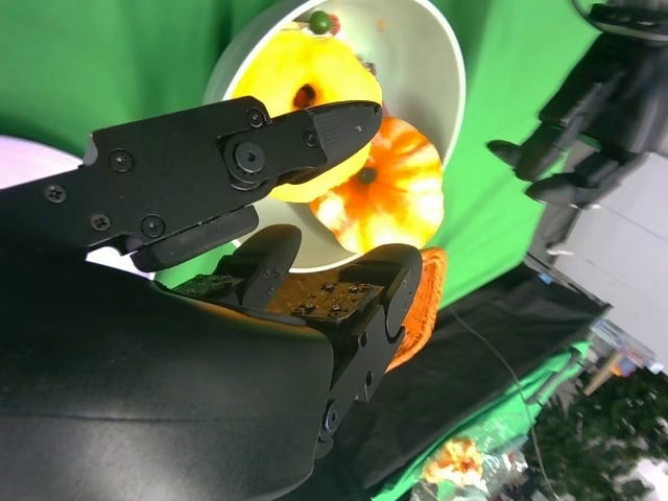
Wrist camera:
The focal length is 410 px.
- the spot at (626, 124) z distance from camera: 290 mm
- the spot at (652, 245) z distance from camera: 2205 mm
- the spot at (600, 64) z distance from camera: 291 mm
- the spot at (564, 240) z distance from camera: 2739 mm
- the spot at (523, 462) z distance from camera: 958 mm
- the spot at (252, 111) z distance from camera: 86 mm
